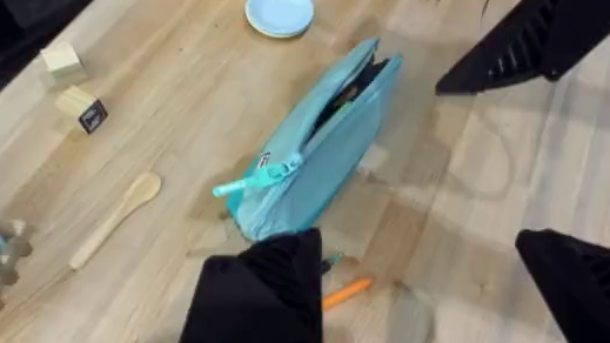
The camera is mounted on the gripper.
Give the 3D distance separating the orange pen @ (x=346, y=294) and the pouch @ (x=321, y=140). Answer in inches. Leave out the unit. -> 6
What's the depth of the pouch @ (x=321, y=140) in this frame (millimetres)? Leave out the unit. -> 356
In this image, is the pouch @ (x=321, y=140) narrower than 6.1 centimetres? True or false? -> false
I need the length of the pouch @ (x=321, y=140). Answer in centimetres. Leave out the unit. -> 22
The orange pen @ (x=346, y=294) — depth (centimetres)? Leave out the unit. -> 40
